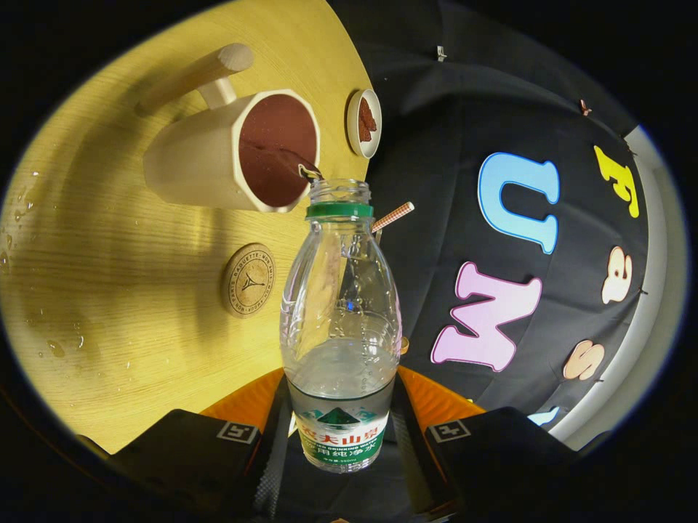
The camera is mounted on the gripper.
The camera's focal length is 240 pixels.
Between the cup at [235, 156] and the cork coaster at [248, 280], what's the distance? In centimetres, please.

19.2 cm

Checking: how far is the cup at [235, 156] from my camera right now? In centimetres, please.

8.5 cm

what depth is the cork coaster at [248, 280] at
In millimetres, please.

249 mm

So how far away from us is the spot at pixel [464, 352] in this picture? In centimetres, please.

62.9 cm

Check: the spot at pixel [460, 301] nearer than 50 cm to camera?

No

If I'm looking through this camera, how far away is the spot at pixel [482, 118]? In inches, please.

22.7 in

